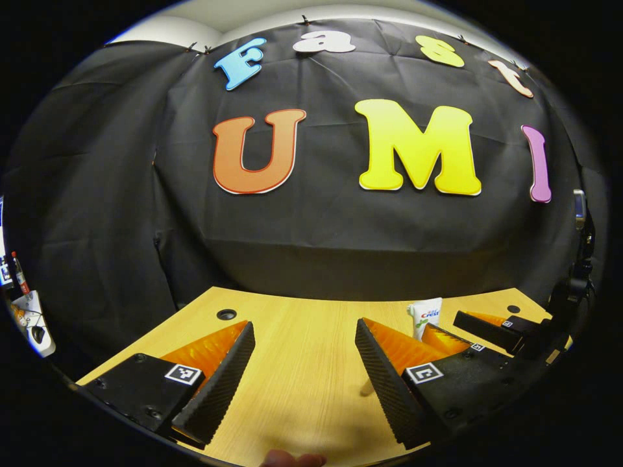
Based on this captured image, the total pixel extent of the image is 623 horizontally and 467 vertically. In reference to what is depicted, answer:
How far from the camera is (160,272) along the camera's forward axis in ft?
1.782

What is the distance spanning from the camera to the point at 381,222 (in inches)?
19.23

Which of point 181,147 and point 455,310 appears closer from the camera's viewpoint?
point 455,310

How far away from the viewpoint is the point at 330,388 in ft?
0.783

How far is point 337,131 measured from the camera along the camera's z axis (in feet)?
1.584

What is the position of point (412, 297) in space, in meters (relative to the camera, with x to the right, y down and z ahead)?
(0.279, 0.198, 0.500)

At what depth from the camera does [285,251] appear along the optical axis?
1.751ft

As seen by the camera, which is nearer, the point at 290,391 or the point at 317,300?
the point at 290,391

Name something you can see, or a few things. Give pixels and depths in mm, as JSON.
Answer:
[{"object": "desk", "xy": [298, 388], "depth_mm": 237}]

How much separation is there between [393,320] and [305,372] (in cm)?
25.5

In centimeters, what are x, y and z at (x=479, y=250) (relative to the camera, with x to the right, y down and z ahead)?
(46.5, 4.9, 43.6)

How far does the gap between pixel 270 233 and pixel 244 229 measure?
0.257 feet

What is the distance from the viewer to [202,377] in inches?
2.41

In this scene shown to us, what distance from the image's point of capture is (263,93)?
1.643ft

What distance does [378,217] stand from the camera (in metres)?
0.489

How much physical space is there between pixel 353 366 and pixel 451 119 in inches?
27.91

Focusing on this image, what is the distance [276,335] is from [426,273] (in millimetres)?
409
